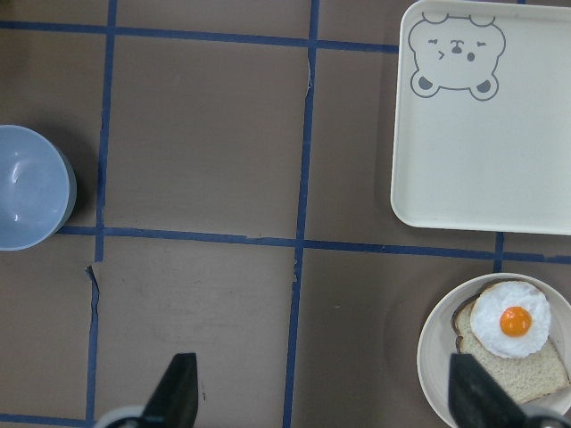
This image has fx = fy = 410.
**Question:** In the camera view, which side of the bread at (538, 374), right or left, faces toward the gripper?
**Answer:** left

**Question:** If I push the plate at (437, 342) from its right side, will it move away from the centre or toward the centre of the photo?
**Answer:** toward the centre

